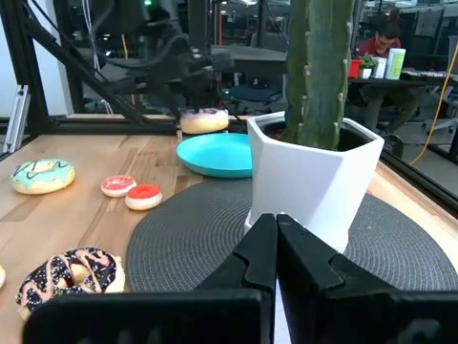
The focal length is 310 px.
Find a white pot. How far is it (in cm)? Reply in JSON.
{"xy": [310, 181], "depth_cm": 29.5}
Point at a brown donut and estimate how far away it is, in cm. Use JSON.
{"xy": [81, 271], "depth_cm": 28.4}
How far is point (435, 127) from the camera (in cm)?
310.1
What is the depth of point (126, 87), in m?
0.465
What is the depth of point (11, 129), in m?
0.606
